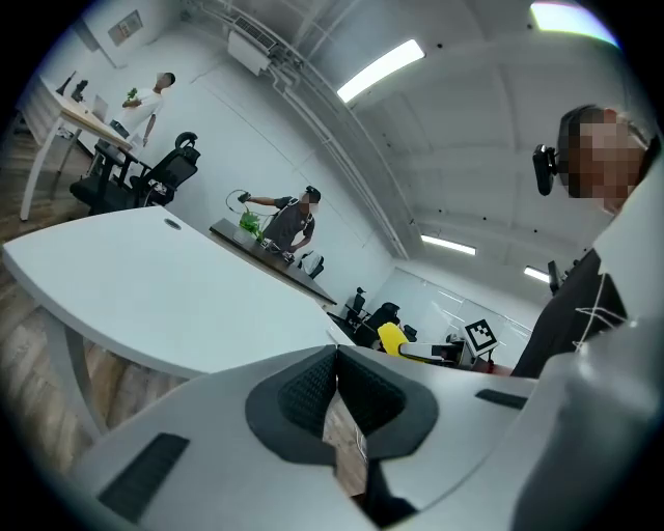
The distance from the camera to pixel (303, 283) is 4 ft.
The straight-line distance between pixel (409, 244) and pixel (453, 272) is 6 ft.
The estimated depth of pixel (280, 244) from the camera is 6 ft.
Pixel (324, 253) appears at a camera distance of 12 ft.
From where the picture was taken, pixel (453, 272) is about 12 ft away.
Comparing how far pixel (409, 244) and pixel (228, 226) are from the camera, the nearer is pixel (228, 226).
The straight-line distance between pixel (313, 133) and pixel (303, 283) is 11 ft.
